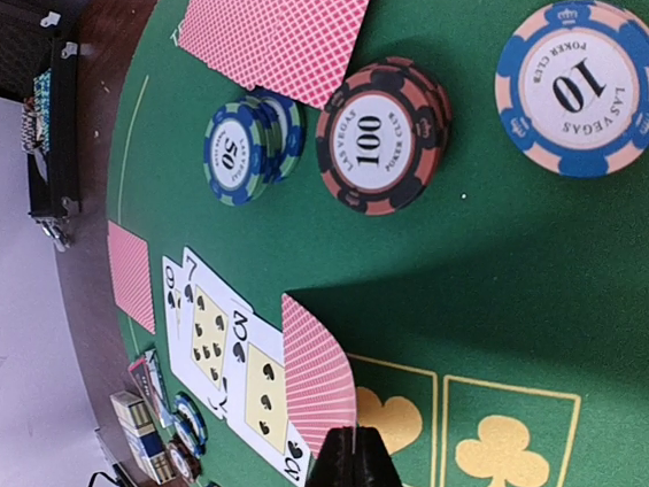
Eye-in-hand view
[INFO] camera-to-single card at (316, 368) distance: 14.1 centimetres
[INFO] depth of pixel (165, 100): 20.4 centimetres
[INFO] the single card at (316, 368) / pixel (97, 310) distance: 36.6 centimetres
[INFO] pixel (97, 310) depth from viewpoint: 39.6 centimetres
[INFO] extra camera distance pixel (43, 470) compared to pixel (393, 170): 47.6 centimetres
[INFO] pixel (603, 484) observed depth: 7.9 centimetres
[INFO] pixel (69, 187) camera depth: 37.1 centimetres
